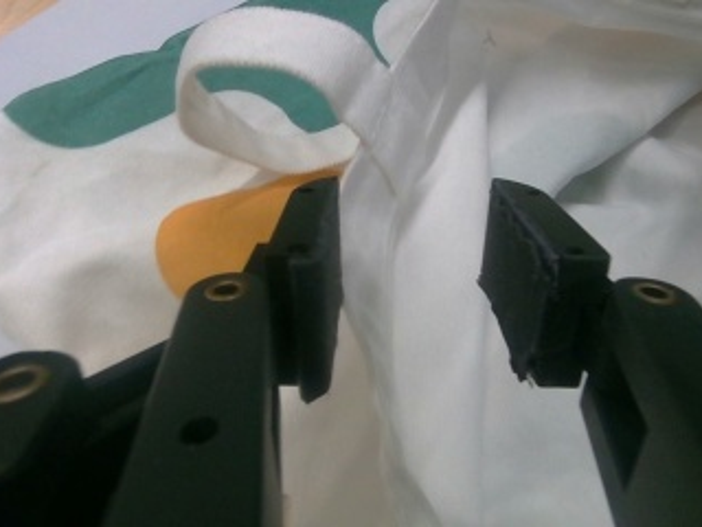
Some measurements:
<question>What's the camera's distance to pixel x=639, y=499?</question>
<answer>around 60 millimetres</answer>
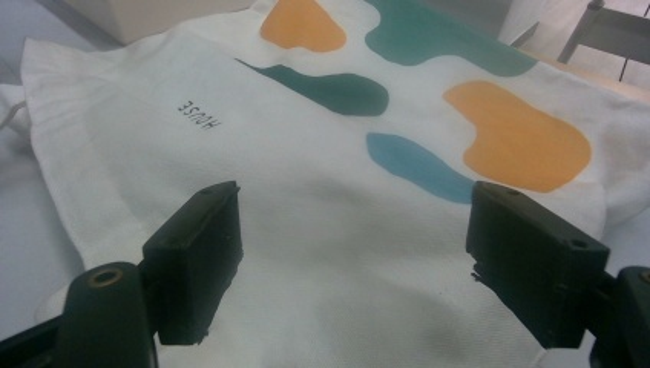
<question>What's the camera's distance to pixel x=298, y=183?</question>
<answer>around 187 millimetres</answer>
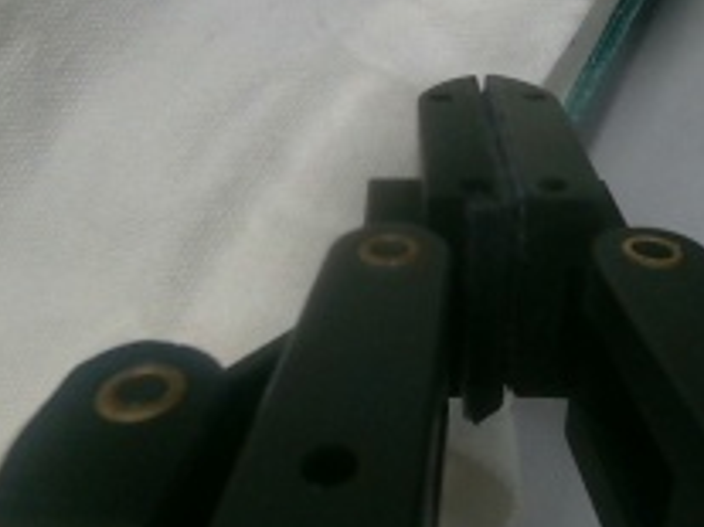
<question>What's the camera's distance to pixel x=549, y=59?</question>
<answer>around 129 millimetres</answer>
